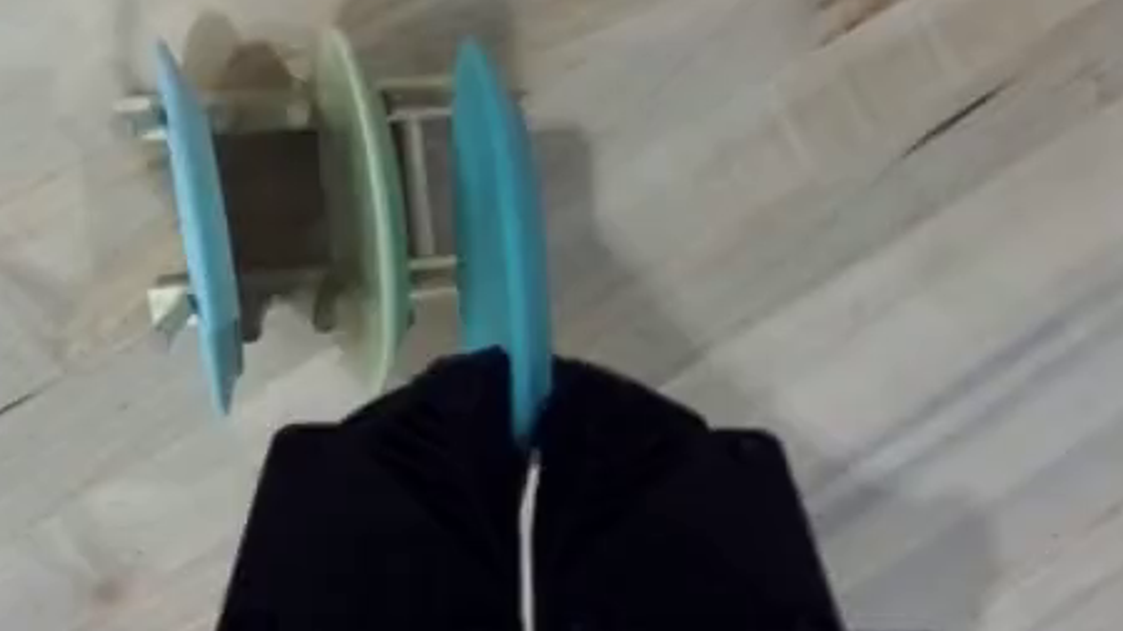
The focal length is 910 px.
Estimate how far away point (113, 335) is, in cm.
34.7
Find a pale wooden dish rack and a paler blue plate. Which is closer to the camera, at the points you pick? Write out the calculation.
Pale wooden dish rack: pixel (288, 213), depth ≈ 34.8 cm
Paler blue plate: pixel (190, 225), depth ≈ 23.4 cm
Comparison: 23.4 < 34.8
Closer: paler blue plate
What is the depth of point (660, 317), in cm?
39.1
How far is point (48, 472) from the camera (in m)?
0.354
